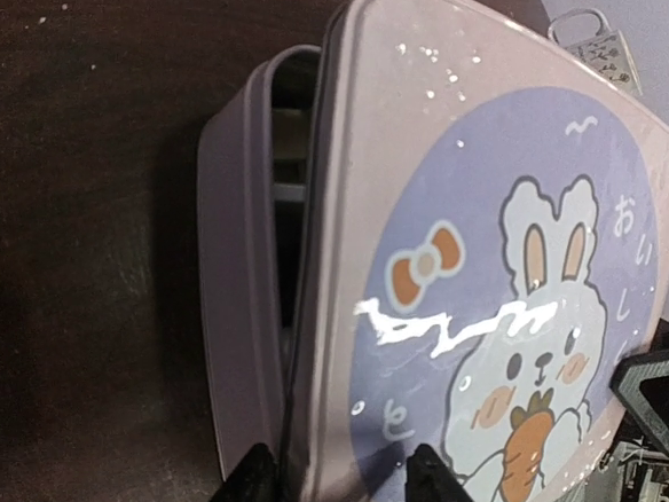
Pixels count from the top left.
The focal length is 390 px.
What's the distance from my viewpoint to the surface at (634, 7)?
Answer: 442 mm
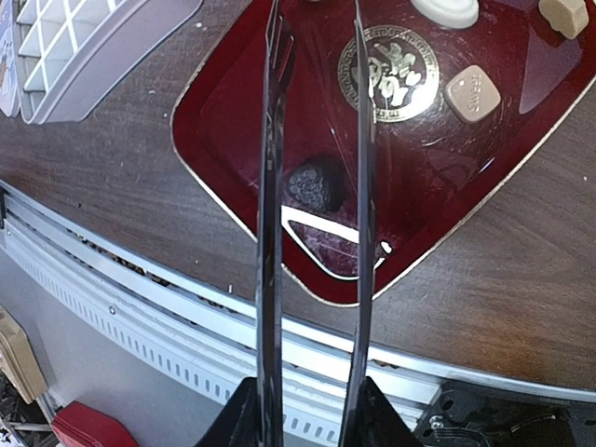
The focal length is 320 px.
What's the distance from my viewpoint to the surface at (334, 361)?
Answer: 212 mm
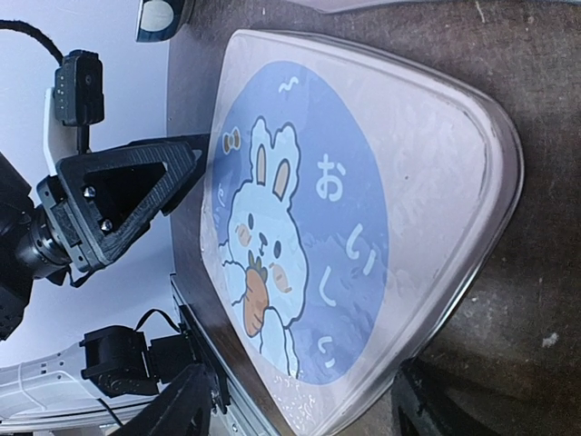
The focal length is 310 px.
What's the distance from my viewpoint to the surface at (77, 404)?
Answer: 449 mm
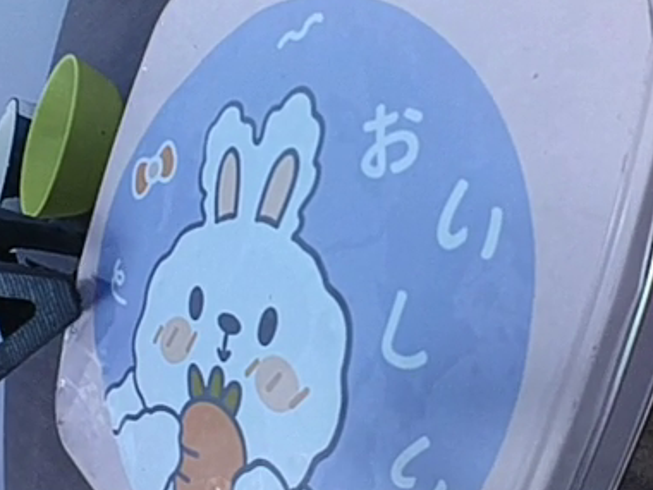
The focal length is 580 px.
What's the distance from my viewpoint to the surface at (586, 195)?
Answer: 88 mm
